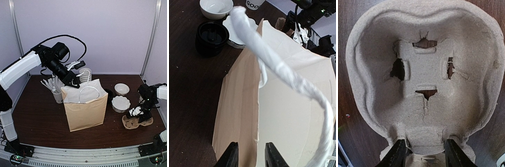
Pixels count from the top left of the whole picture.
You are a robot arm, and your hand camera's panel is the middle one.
measured depth of the black lid at (x=211, y=36): 29 cm.
pixel (x=184, y=54) camera depth: 31 cm.
pixel (x=178, y=90) vs pixel (x=192, y=16) closest: Pixel (x=178, y=90).
pixel (x=256, y=12) z distance from camera: 46 cm.
depth reading for pixel (x=282, y=31): 38 cm.
distance from camera to pixel (x=189, y=112): 29 cm.
